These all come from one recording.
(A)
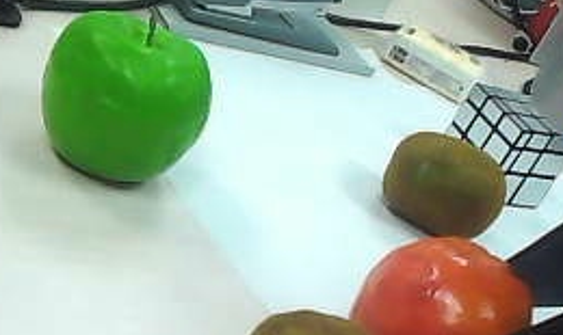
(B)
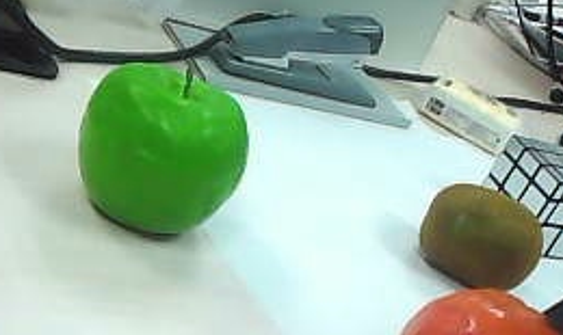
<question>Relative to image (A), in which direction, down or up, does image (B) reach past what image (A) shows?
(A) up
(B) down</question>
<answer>(A) up</answer>
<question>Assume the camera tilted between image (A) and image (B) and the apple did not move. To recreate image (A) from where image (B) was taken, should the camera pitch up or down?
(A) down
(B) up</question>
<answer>(A) down</answer>
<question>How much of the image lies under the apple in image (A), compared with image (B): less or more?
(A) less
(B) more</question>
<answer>(B) more</answer>
